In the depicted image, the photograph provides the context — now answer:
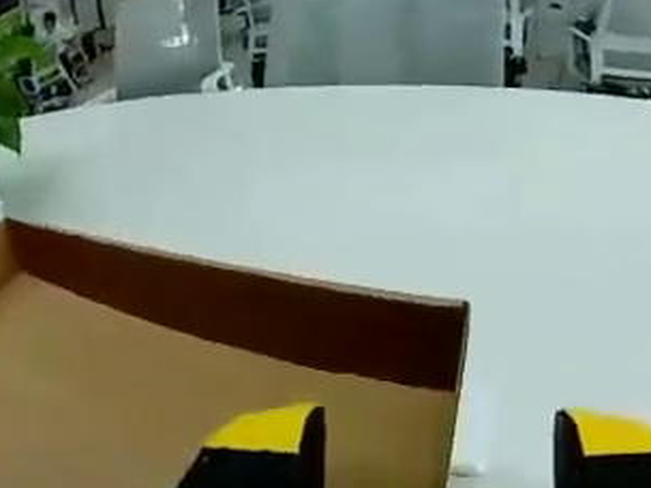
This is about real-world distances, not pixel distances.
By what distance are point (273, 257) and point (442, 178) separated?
7.30 inches

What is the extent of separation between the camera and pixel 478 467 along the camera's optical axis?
0.645 feet

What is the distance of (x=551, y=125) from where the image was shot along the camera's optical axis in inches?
19.83

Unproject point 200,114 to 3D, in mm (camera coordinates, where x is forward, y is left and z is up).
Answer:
(726, 220, 213)

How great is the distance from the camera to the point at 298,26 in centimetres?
79.8

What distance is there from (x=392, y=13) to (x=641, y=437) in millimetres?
792

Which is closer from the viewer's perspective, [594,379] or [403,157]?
[594,379]

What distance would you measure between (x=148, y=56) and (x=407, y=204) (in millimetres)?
1457

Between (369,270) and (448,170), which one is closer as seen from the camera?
(369,270)

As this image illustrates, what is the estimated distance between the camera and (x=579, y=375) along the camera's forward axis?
22.4cm

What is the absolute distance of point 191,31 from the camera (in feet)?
4.778

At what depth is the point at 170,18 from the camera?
4.744 feet

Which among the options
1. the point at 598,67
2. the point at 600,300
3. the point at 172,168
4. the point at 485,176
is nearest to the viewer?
the point at 600,300

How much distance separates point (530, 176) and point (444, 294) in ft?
0.629

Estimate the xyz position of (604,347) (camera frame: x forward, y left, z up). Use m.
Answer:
(0.234, -0.168, -0.068)

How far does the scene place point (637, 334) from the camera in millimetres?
233

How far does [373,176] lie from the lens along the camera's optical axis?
454 millimetres

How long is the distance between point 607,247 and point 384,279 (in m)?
0.179

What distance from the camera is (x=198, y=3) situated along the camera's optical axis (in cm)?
142.9

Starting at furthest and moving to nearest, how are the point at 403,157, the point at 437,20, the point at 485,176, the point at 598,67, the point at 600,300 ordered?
the point at 598,67 → the point at 437,20 → the point at 403,157 → the point at 485,176 → the point at 600,300

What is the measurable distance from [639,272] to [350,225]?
0.241 metres

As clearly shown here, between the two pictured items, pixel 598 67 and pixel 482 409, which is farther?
pixel 598 67

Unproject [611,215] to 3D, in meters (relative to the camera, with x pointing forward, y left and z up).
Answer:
(0.337, -0.248, 0.023)
